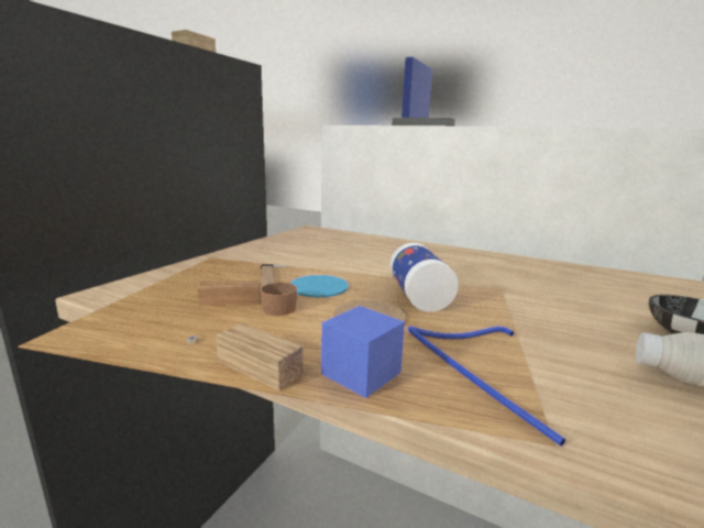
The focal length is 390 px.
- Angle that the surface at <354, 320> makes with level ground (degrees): 0°
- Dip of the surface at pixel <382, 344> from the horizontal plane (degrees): 90°
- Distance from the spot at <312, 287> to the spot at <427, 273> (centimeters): 17 centimetres
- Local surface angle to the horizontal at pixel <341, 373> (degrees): 90°
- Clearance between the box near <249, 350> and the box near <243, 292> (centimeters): 11 centimetres
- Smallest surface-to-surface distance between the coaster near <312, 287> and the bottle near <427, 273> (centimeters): 7 centimetres
